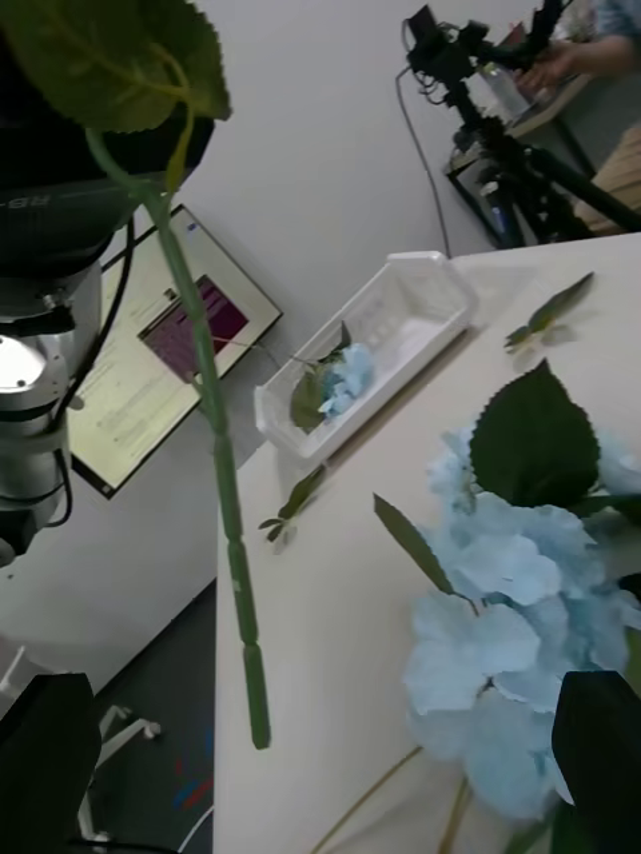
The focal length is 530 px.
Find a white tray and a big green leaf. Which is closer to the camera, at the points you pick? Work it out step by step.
White tray: pixel (410, 310), depth ≈ 98.2 cm
Big green leaf: pixel (403, 531), depth ≈ 27.9 cm
Compare the depths: 27.9 < 98.2
Closer to the camera: big green leaf
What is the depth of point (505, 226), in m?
1.14
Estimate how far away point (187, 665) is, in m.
2.38
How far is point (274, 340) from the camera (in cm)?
249.4
